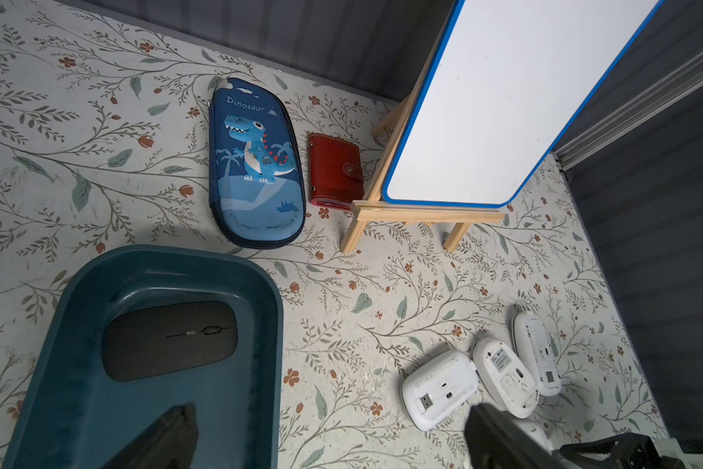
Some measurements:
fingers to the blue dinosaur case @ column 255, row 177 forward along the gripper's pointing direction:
0.277 m.
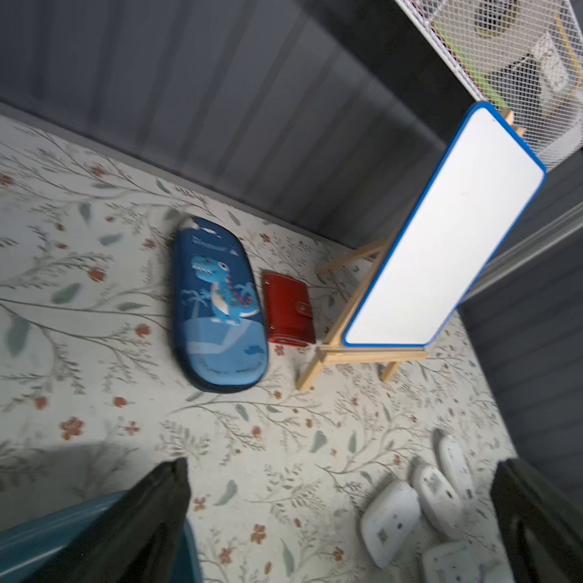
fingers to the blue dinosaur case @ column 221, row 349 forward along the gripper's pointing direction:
0.238 m.
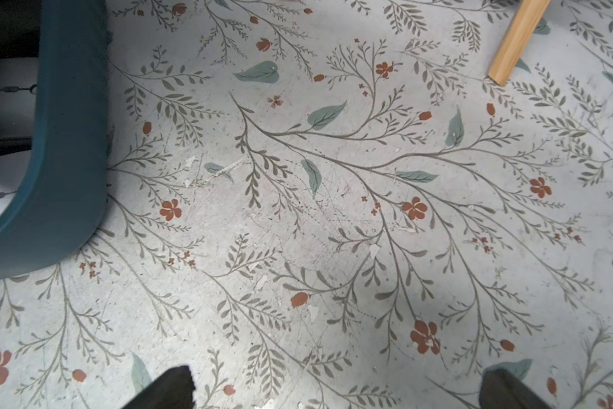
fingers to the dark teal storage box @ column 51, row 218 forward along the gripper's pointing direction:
0.070 m.
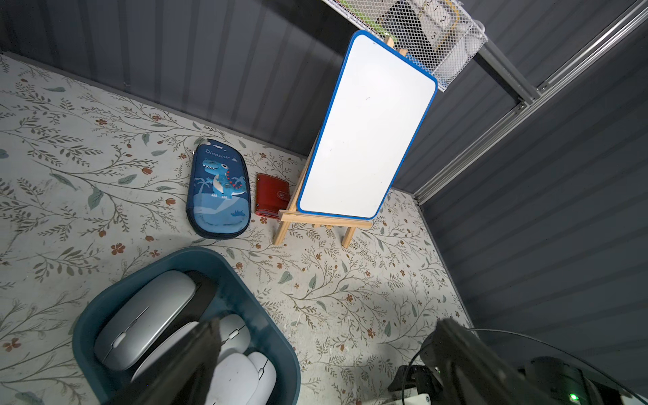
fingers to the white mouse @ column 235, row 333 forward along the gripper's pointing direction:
0.149 m.
